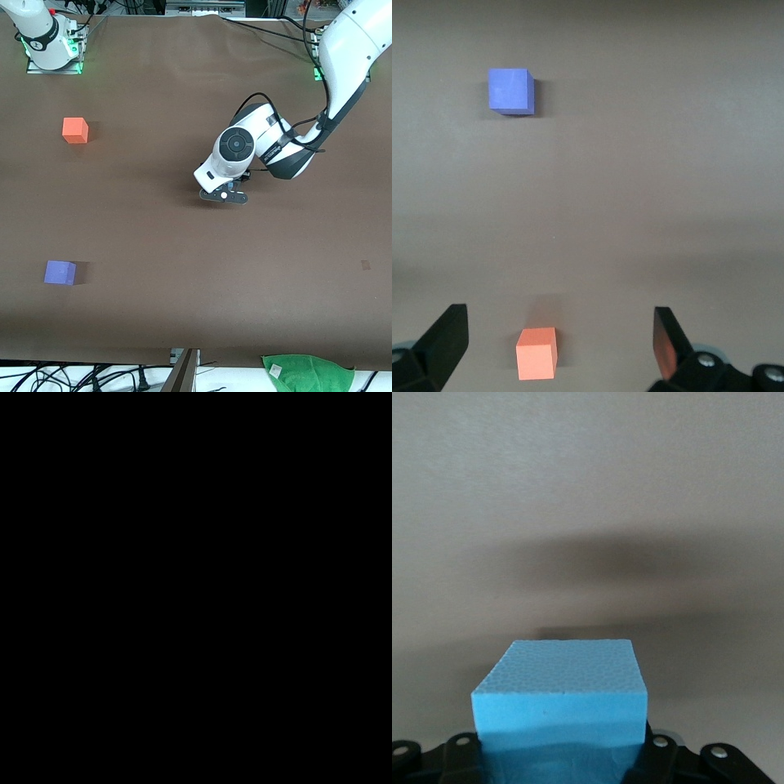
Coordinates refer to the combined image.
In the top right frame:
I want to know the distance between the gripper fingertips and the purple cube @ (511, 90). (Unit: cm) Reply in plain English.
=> The purple cube @ (511, 90) lies roughly 39.3cm from the fingertips.
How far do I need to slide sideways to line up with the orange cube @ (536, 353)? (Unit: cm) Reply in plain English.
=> To be in line with the orange cube @ (536, 353), the fingertips should slide 6.6cm to the left.
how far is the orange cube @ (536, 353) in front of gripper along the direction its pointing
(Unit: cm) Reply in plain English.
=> The fingertips would draw even with the orange cube @ (536, 353) after a forward move of 34.3cm.
